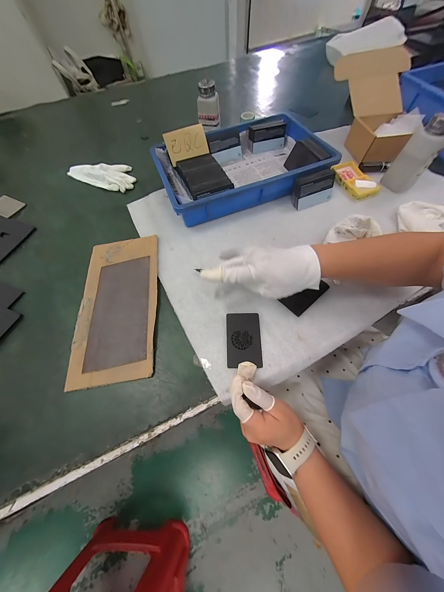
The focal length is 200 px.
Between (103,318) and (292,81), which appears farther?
(292,81)

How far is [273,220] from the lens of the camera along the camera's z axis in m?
0.429

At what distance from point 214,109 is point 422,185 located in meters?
0.525

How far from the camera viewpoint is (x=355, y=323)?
31.8 cm

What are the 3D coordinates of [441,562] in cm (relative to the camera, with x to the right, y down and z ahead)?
(14.1, 17.1, 12.7)

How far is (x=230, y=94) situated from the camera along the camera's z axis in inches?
28.27

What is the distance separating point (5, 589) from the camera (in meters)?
0.708

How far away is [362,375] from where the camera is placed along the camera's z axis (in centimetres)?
26.1

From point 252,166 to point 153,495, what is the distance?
1242 mm

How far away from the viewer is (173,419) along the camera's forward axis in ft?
0.896

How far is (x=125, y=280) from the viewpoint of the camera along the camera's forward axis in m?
0.365

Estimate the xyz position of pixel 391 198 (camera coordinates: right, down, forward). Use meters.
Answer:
(0.377, -0.217, 0.439)

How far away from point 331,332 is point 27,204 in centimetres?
72.8

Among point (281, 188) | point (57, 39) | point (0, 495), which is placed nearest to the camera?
point (0, 495)

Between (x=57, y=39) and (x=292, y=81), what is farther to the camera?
(x=57, y=39)

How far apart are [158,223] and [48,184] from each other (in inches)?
14.13

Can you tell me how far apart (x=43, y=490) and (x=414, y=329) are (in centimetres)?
47.9

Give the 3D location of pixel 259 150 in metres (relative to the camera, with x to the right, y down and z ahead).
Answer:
(0.100, -0.391, 0.531)

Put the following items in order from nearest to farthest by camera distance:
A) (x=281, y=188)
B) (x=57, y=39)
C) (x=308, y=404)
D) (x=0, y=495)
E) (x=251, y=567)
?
(x=0, y=495) → (x=308, y=404) → (x=281, y=188) → (x=251, y=567) → (x=57, y=39)

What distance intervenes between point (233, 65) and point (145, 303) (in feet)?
3.712

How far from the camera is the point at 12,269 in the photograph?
0.399 meters

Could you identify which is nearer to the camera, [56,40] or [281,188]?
[281,188]

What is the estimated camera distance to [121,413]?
10.91 inches
